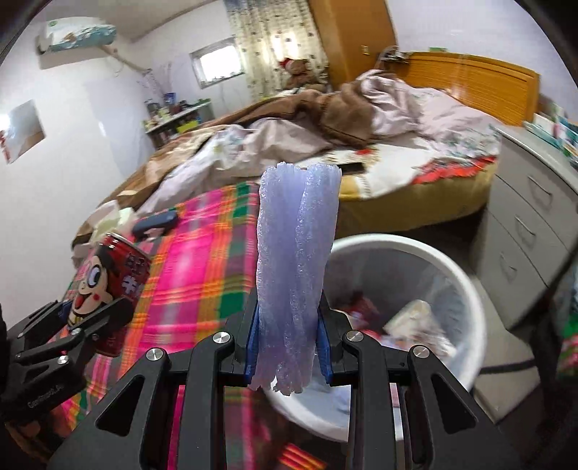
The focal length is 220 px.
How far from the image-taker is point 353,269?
0.982 feet

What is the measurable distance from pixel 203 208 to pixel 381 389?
1.543ft

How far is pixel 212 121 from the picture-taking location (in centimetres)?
157.3

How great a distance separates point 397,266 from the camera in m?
0.273

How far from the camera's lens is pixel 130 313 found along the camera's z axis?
120mm

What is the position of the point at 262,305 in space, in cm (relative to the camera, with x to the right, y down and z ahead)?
(-0.9, 2.8, 9.3)

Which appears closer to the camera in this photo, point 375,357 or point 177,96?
point 375,357

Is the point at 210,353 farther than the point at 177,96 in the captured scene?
No

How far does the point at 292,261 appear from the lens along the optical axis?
3.49 inches

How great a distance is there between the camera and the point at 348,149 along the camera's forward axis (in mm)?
781

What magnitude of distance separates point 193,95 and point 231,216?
263.8 centimetres

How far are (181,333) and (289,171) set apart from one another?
250 millimetres

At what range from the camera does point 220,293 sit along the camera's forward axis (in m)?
0.279

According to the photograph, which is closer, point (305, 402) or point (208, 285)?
point (305, 402)

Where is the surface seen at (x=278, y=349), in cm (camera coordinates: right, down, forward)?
(-0.2, 5.0, 9.4)

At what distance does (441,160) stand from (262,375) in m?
0.778

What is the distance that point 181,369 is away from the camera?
62 millimetres

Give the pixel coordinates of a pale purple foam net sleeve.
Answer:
(297, 253)

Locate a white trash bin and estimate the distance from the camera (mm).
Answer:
(466, 300), 177 mm
